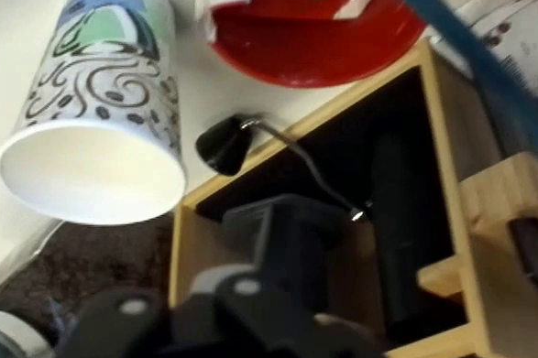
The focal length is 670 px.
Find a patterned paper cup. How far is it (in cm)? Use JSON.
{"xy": [88, 157], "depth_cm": 34.7}
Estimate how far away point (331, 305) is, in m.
0.522
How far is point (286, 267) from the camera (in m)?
0.484
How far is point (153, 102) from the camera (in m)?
0.321
